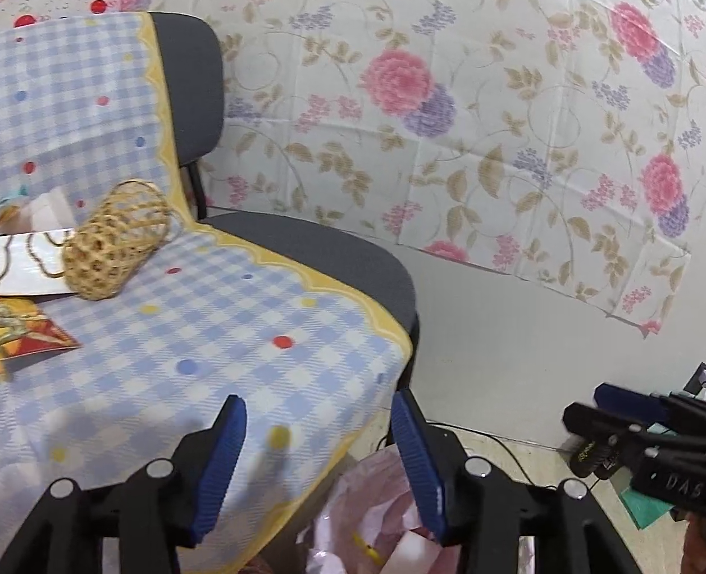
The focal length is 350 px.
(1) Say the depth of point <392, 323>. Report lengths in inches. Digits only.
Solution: 11.8
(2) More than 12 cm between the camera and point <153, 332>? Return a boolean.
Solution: true
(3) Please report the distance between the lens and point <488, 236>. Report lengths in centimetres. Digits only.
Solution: 55.3
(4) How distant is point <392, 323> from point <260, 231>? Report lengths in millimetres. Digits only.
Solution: 222
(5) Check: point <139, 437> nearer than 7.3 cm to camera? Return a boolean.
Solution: false
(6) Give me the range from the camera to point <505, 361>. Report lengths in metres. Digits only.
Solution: 0.652
